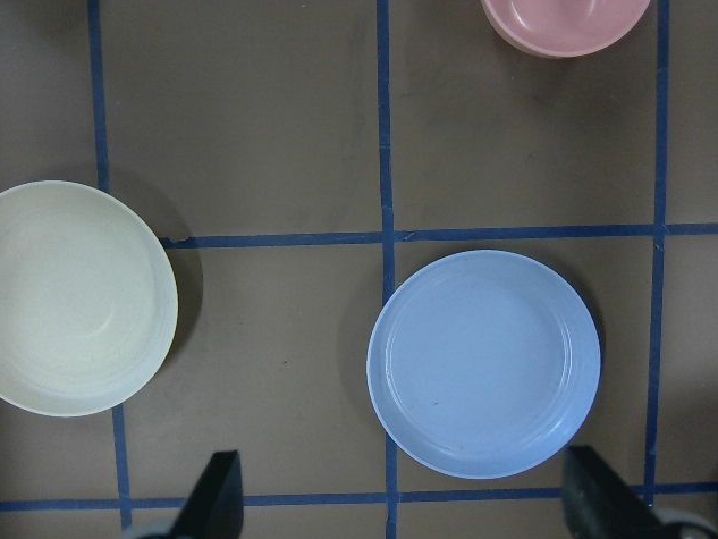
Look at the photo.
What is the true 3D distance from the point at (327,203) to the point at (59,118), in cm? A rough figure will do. 24 cm
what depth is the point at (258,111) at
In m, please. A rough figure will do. 0.46 m
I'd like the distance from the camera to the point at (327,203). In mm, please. 463 mm
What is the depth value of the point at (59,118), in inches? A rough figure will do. 18 in
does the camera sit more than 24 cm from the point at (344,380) yes
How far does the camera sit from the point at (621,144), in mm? 457 mm
